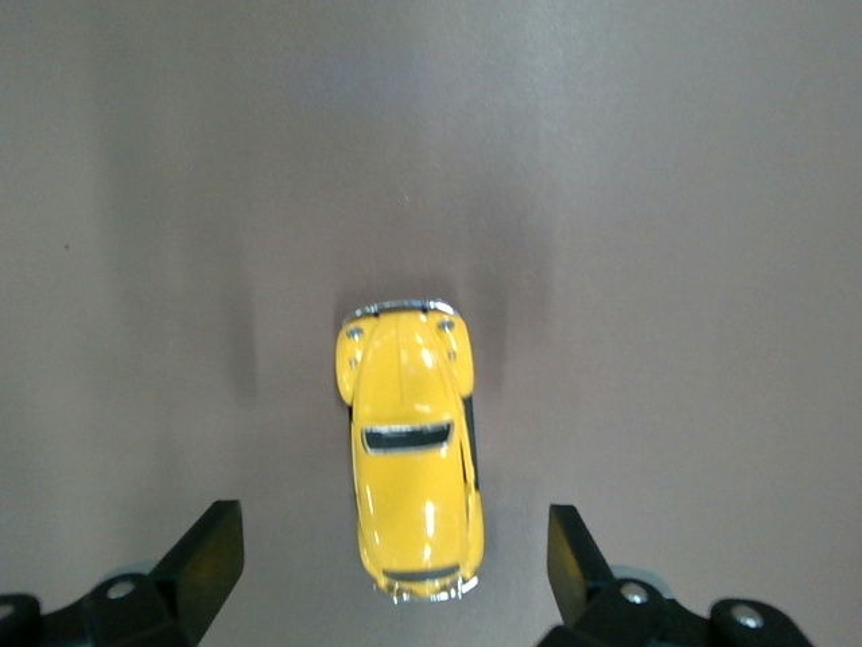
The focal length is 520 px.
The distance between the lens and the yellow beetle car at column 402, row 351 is 17 cm.
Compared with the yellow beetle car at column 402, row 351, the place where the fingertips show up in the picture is lower.
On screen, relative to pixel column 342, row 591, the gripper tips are higher.
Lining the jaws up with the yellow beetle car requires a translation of 0 cm to the right and 5 cm up.
